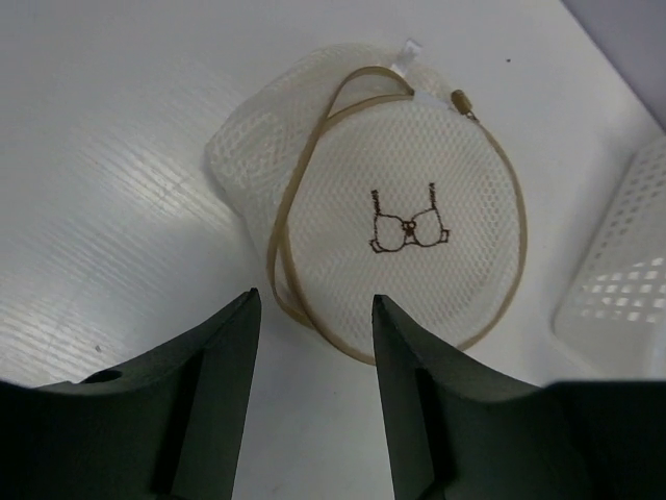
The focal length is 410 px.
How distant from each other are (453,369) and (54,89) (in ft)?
0.787

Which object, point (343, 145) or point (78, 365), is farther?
point (343, 145)

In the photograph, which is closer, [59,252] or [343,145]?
[59,252]

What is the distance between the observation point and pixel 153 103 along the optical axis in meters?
0.228

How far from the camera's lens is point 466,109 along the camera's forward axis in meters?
0.296

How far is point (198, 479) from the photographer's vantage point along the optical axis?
3.34 inches

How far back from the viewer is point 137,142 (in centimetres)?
22.6

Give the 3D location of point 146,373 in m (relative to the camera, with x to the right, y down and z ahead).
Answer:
(-0.035, 0.023, 0.077)

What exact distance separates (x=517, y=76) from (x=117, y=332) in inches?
13.32

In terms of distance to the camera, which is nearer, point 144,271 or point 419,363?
point 419,363

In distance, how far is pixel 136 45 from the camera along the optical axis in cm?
22.4

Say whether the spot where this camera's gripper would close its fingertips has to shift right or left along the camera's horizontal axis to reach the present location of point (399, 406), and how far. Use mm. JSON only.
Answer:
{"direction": "right", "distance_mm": 22}

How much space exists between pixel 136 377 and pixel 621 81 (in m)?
0.442

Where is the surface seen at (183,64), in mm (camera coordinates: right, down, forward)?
(-85, -109, 233)

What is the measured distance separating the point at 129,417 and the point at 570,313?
0.345 meters

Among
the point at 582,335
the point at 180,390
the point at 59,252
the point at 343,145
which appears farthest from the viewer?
the point at 582,335

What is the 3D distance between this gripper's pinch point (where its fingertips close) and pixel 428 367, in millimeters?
72

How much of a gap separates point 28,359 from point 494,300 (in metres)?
0.300

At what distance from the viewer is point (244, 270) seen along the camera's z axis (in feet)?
0.822

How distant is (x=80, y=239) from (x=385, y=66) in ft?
0.721

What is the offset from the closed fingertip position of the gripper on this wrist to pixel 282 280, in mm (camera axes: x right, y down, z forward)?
(-21, -2, 74)

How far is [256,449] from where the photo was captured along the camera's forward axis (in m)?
0.258

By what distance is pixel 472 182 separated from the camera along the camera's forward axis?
29.9 cm

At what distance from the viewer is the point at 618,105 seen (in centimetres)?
35.8

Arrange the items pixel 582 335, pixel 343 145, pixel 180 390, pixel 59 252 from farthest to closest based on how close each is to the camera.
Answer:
pixel 582 335 → pixel 343 145 → pixel 59 252 → pixel 180 390

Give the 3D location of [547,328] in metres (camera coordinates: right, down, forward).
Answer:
(0.182, 0.064, 0.339)

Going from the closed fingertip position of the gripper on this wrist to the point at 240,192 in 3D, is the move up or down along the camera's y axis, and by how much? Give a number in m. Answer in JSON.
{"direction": "up", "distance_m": 0.054}
